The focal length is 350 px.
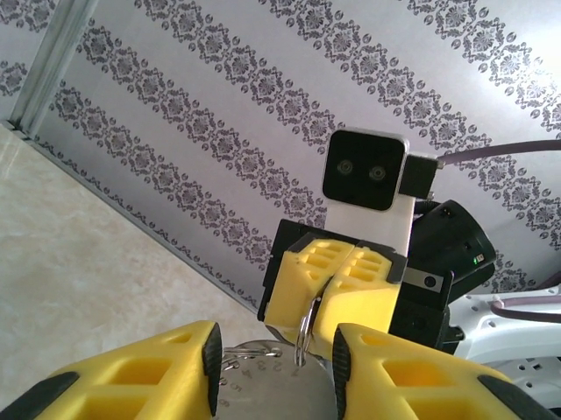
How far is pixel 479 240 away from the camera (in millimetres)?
255

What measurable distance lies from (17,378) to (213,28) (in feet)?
1.876

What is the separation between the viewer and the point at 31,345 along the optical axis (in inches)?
14.44

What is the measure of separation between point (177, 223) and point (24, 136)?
1.110ft

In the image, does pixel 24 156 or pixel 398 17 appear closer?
pixel 398 17

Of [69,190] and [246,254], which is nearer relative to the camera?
[69,190]

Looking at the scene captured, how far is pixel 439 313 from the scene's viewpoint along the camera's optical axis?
0.179 metres

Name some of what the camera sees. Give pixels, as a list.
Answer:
- keyring (302, 337)

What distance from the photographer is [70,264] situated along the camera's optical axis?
47.9 centimetres

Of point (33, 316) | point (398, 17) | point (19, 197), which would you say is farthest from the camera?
point (398, 17)

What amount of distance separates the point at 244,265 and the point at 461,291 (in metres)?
0.509

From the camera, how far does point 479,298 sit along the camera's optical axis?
1.062ft

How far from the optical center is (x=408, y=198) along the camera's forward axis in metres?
0.193

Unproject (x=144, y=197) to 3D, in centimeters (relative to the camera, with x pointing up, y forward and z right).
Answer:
(3.3, 71.8, -27.2)

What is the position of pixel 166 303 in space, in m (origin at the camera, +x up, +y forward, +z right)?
(-0.142, 0.539, -0.169)

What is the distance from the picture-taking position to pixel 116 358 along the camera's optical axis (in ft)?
0.230

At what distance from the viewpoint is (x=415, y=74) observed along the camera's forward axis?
57.6 cm

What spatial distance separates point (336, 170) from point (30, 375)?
14.59 inches
